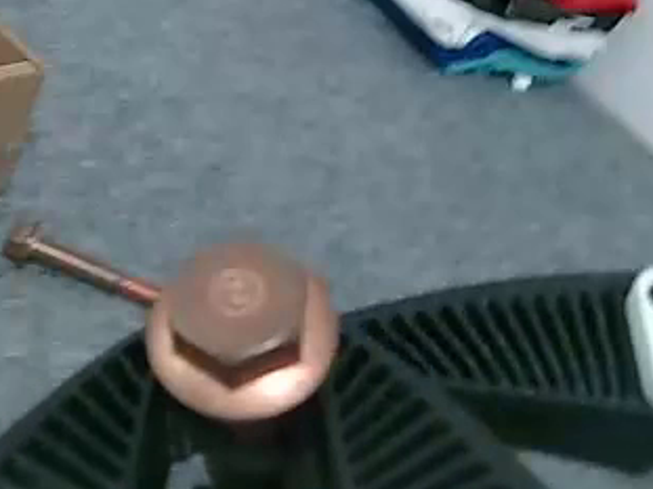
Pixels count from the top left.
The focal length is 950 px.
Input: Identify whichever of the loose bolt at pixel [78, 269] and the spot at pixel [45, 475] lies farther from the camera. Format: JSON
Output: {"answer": "loose bolt at pixel [78, 269]"}
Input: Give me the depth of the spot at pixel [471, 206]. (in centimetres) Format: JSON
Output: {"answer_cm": 55.5}
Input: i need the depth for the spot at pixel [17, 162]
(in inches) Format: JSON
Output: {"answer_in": 16.4}
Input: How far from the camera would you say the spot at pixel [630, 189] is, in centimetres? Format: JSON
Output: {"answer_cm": 66.0}
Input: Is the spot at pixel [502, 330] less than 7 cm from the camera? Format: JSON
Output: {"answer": false}
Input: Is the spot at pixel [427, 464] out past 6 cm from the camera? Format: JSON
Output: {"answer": true}
